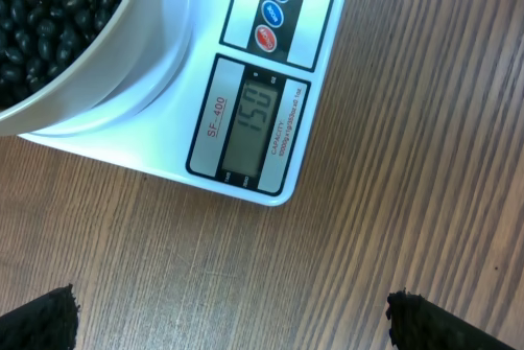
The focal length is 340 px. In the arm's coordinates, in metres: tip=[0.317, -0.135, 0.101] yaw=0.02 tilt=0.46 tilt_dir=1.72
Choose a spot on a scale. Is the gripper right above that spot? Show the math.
Scale: pixel (203, 121)
Where the gripper would land: (252, 244)
Gap right in the picture ≈ -0.027 m
Gap up in the picture ≈ 0.071 m
Picture right, in the arm's axes = (cos(yaw), sin(yaw)) = (cos(0.02), sin(0.02)) = (1.000, 0.020)
Picture up, in the arm's axes = (-sin(yaw), cos(yaw)) = (-0.020, 1.000)
Move = gap right * picture right + gap up * picture up = -0.027 * (1.000, 0.020) + 0.071 * (-0.020, 1.000) = (-0.028, 0.070) m
New position = tip + move = (0.317, -0.135) + (-0.028, 0.070) = (0.289, -0.065) m
Length of the move = sqrt((-0.028)^2 + 0.070^2) = 0.075 m
Lined up (within 0.02 m)? 0.075 >= 0.02, so no
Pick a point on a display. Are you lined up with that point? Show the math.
Display: pixel (252, 126)
Where the gripper would land: (252, 244)
Gap right in the picture ≈ -0.001 m
Gap up in the picture ≈ 0.068 m
Picture right, in the arm's axes = (cos(yaw), sin(yaw)) = (cos(0.02), sin(0.02)) = (1.000, 0.020)
Picture up, in the arm's axes = (-sin(yaw), cos(yaw)) = (-0.020, 1.000)
Move = gap right * picture right + gap up * picture up = -0.001 * (1.000, 0.020) + 0.068 * (-0.020, 1.000) = (-0.002, 0.068) m
New position = tip + move = (0.317, -0.135) + (-0.002, 0.068) = (0.315, -0.067) m
Length of the move = sqrt((-0.002)^2 + 0.068^2) = 0.068 m
Lined up (within 0.02 m)? 0.068 >= 0.02, so no
